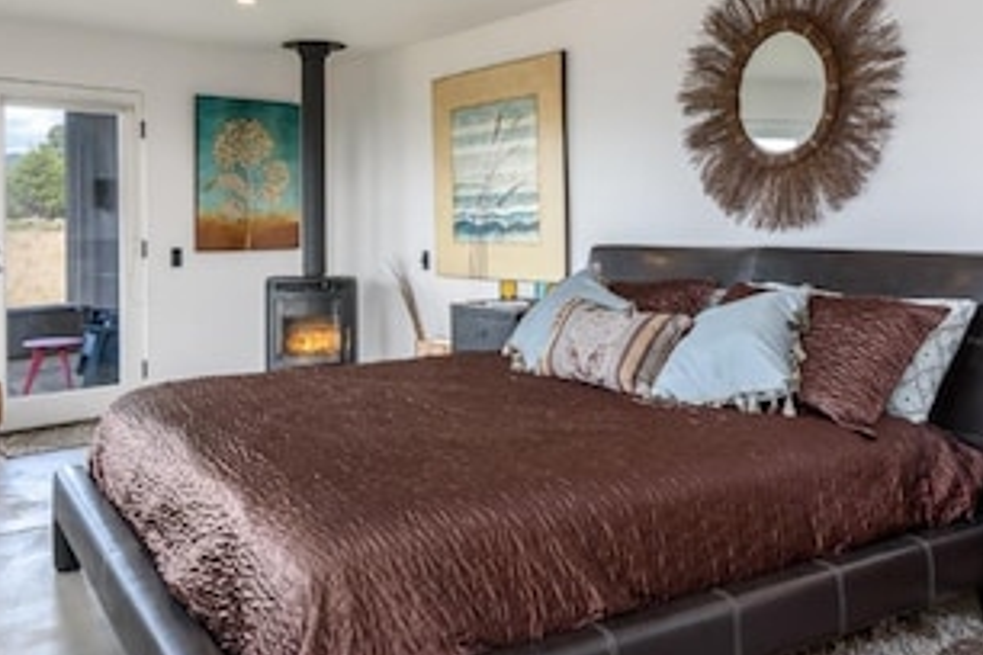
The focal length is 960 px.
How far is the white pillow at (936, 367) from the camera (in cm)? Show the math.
Opposite edges: (945, 298), (918, 425)
Physical size ≈ 39.2 cm
Apparent size = √((945 − 918)² + (425 − 298)²) = 130 px
Distance = focal length × physical size / apparent size = 960 × 39.2 / 130 = 289.5 cm
